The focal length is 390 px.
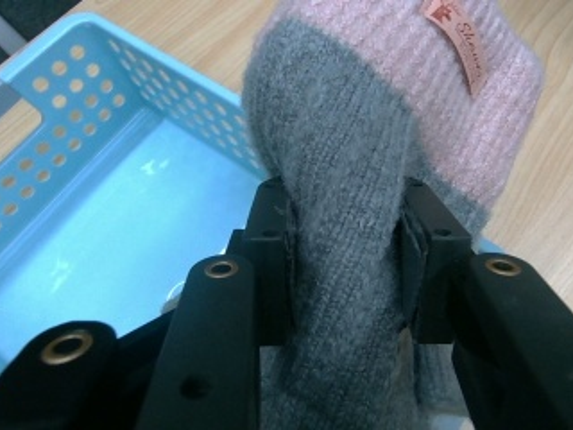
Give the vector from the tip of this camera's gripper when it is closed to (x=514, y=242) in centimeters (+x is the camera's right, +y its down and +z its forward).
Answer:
(13.7, 2.3, 13.7)

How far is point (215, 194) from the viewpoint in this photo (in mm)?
284

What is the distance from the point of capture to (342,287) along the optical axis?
0.087 meters

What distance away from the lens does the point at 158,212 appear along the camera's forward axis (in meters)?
0.286

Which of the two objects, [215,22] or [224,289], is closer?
[224,289]

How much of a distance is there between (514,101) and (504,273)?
54 mm

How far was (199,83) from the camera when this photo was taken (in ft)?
0.711

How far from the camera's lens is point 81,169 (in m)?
0.302

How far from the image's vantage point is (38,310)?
27.0cm

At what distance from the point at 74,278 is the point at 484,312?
0.912 ft

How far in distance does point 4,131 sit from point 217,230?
0.204 m

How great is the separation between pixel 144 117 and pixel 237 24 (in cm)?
11.9

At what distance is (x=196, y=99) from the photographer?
0.238 m

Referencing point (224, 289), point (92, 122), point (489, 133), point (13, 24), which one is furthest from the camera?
point (13, 24)

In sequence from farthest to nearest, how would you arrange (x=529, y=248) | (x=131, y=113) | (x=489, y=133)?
(x=131, y=113) > (x=529, y=248) > (x=489, y=133)

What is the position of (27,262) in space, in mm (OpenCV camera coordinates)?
(-180, 33, 284)

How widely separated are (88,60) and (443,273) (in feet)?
0.885

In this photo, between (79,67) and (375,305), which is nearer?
(375,305)

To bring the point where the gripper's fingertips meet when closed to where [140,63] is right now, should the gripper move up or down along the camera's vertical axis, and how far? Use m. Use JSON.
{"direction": "up", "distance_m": 0.090}

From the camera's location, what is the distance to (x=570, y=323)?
0.185ft

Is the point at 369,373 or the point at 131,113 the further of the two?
the point at 131,113

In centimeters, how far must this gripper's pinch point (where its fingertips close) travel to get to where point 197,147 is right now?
21.4

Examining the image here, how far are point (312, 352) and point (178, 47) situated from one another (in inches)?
12.90

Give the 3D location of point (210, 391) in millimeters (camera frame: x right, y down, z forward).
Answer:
(-10, 22, 50)

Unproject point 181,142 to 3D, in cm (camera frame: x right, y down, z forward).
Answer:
(-7.9, -5.6, 30.4)

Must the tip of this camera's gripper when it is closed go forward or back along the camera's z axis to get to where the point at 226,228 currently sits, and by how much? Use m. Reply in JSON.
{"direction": "forward", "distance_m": 0.167}

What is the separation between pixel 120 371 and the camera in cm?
6.5
